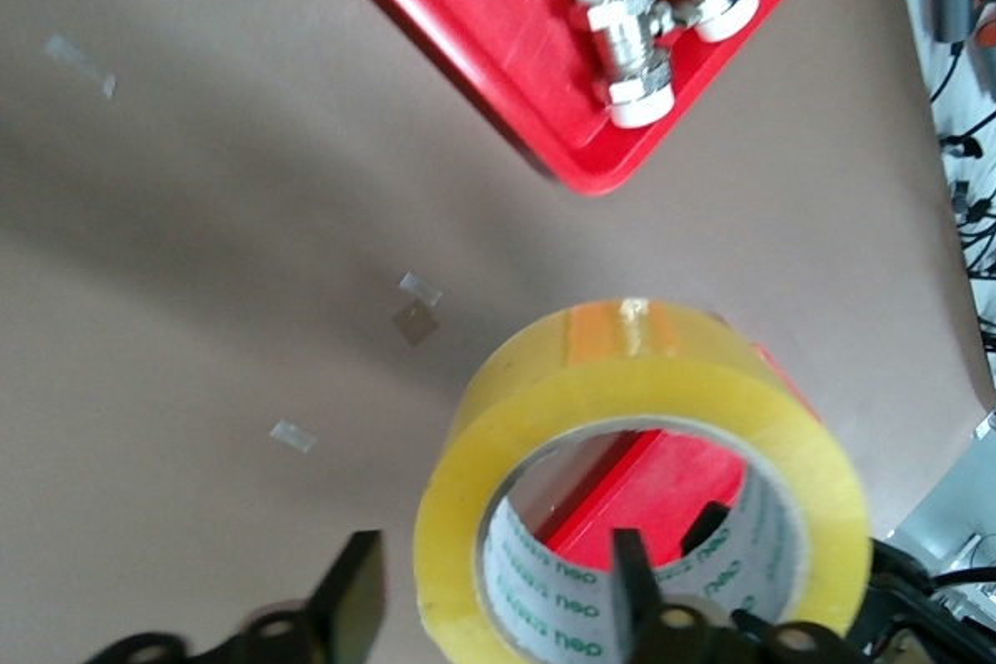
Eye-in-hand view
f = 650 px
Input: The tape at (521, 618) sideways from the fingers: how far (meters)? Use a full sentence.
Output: To line the gripper up with the tape at (521, 618), it needs to move 0.005 m right.
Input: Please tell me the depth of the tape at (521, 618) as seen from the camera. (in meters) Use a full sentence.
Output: From the lens, the tape at (521, 618) is about 0.190 m away.
